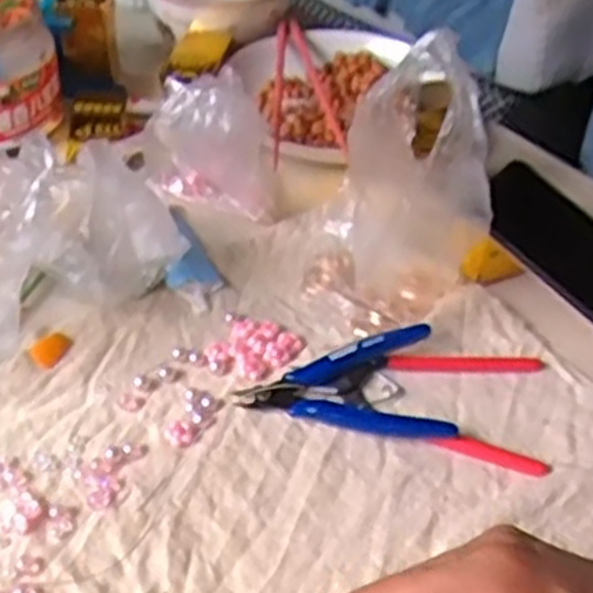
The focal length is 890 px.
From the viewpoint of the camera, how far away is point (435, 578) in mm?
275

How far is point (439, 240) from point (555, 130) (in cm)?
78.1

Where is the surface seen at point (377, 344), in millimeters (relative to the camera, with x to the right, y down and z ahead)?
(48, 28, 527)

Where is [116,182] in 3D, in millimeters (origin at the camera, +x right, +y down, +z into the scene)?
(-107, -68, 530)

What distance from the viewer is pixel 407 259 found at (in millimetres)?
596

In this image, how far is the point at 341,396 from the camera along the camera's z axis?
51.0 cm

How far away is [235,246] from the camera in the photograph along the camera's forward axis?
0.61 meters

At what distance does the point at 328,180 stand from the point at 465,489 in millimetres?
290

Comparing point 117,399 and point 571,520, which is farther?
point 117,399

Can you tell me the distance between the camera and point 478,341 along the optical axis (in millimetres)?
559

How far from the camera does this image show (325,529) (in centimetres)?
45.0

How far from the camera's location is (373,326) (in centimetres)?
55.4

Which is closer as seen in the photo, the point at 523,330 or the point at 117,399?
the point at 117,399

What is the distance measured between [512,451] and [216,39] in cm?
45.1

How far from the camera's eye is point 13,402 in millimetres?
504

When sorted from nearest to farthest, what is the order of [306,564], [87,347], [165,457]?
[306,564] < [165,457] < [87,347]

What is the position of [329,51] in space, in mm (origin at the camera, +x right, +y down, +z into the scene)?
(29, -216, 798)

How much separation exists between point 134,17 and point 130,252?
15.88 inches

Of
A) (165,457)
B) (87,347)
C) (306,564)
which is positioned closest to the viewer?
(306,564)

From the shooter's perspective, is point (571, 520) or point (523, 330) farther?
point (523, 330)

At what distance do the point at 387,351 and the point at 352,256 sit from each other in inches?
2.67

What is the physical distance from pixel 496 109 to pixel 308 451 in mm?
915

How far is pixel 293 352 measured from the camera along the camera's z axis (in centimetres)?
53.7
